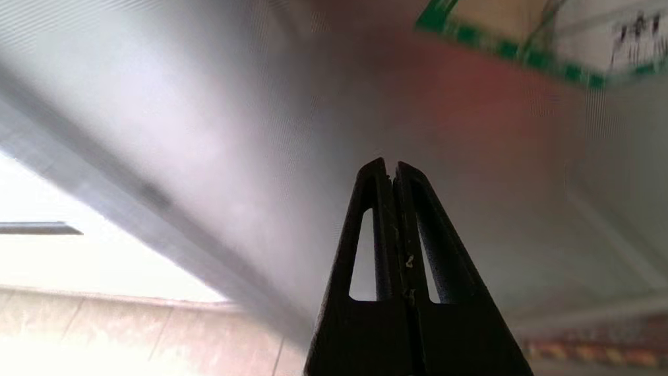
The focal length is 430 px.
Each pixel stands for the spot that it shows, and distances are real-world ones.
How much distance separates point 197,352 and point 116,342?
0.463 m

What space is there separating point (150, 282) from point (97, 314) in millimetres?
592

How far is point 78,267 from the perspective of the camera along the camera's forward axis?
1.802 m

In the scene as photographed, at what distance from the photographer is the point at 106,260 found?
1613 mm

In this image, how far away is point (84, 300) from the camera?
2.147 meters

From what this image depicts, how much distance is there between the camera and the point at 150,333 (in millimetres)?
1849

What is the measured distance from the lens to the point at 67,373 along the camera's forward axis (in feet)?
6.289

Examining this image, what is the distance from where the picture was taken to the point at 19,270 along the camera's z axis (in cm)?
212.5

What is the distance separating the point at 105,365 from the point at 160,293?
0.421 m

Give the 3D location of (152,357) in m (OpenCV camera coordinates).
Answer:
(-0.730, 0.685, 1.767)

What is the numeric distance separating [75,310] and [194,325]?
2.544 feet

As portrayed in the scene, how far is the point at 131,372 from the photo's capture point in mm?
1773

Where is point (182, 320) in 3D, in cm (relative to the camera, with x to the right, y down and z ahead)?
(-62.9, 55.0, 181.8)

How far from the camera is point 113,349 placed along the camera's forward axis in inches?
74.31

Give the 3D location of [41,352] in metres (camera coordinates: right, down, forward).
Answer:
(-1.354, 0.764, 2.055)

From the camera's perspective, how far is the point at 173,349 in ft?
5.729
